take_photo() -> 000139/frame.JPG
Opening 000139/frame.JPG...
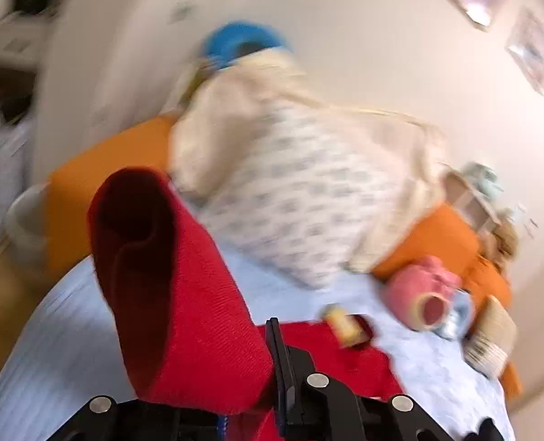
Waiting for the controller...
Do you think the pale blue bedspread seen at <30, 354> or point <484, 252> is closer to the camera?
The pale blue bedspread seen at <30, 354>.
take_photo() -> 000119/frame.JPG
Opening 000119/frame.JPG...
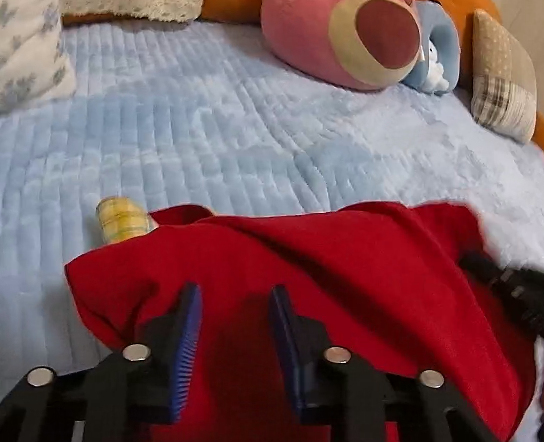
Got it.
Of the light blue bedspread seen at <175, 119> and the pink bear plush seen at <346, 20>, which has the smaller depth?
The light blue bedspread.
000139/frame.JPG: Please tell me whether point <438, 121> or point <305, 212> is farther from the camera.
Point <438, 121>.
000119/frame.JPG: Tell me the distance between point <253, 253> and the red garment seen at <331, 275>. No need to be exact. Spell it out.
Four centimetres.
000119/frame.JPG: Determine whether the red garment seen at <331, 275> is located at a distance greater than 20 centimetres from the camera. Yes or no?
No.
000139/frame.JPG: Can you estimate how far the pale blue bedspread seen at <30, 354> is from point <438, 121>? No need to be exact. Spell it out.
One hundred fifty-one centimetres.
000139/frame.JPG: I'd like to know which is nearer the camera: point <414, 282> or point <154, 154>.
Point <154, 154>.
